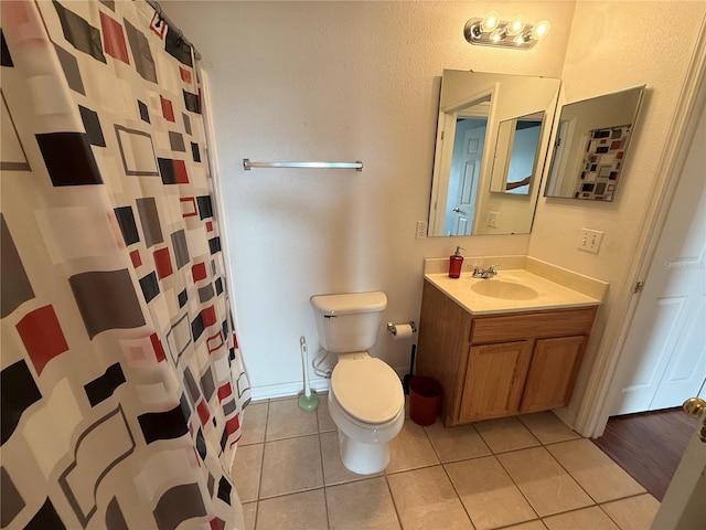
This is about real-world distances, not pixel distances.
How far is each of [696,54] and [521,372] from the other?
57.8 inches

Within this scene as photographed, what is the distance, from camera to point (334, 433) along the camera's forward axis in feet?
5.37

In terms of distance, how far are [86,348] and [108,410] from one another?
161mm

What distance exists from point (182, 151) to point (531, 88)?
1804 millimetres

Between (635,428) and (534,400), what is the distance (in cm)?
66

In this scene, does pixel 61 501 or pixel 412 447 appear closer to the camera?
pixel 61 501

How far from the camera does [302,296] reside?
1.73 meters

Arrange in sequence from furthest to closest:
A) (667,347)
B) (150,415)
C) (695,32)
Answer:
1. (667,347)
2. (695,32)
3. (150,415)

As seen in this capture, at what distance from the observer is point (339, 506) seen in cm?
127

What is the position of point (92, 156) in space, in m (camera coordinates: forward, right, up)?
(0.56, -0.51, 0.21)

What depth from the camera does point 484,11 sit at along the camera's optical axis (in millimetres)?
1430

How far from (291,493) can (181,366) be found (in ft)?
2.75

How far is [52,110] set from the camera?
20.6 inches

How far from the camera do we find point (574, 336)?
149 cm

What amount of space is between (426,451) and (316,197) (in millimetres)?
1483

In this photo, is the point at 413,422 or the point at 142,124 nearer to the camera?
the point at 142,124

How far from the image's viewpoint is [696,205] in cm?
126

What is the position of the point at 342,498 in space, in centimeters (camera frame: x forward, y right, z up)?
(130, -5, -105)

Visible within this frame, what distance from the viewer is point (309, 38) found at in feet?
4.47

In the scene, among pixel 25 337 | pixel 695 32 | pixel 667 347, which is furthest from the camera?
pixel 667 347

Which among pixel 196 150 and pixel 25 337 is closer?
pixel 25 337

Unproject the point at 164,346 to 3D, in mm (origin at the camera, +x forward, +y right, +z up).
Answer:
(782, -511, -220)

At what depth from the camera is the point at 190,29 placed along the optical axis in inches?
50.4
